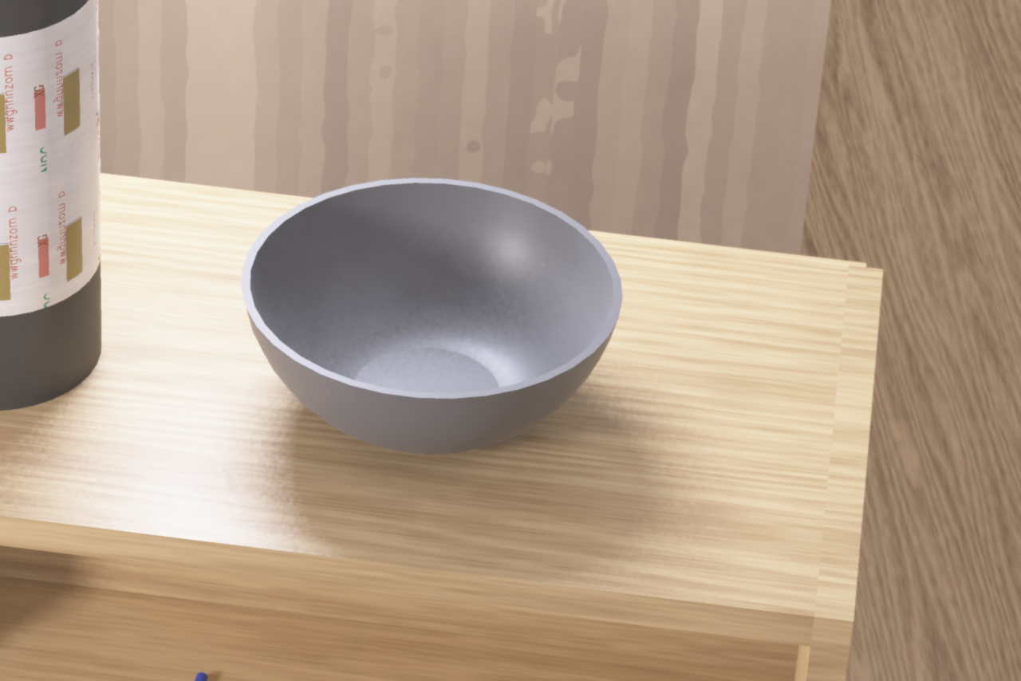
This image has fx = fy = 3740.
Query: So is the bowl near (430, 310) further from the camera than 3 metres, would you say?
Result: Nope
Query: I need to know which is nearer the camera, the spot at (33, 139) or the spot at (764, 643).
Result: The spot at (33, 139)
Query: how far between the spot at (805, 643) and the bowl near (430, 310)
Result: Roughly 0.20 metres
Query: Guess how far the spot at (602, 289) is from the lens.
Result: Roughly 1.29 metres
